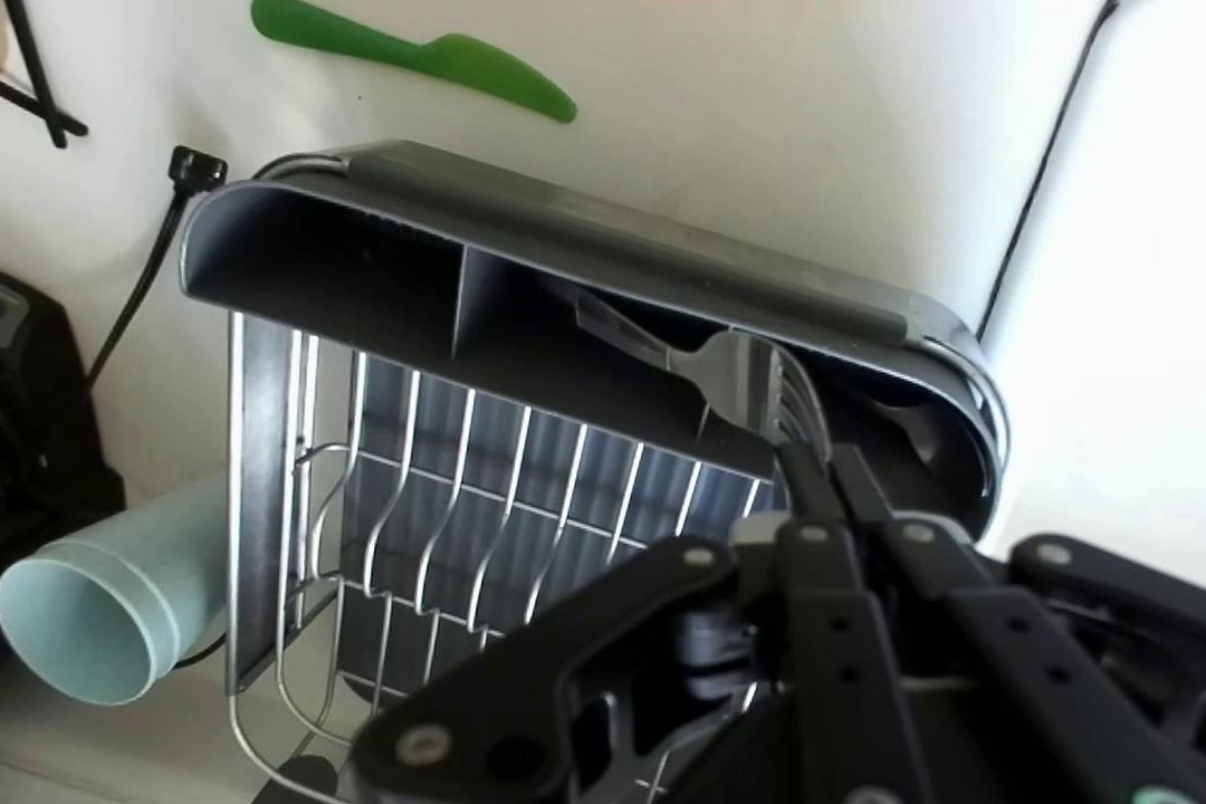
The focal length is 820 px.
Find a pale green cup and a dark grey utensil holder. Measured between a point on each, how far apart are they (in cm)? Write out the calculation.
Pale green cup: pixel (96, 613), depth ≈ 44.2 cm
Dark grey utensil holder: pixel (471, 297), depth ≈ 29.9 cm
Difference across the image ≈ 28.1 cm
Depth difference = 44.2 - 29.9 = 14.3 cm
Straight-line distance = sqrt(difference across the image^2 + depth difference^2) = sqrt(28.1^2 + 14.3^2) = 31.5 cm
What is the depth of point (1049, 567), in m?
0.12
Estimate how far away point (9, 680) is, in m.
0.56
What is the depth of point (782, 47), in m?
0.38
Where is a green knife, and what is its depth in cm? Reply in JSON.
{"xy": [421, 57], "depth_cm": 41.2}
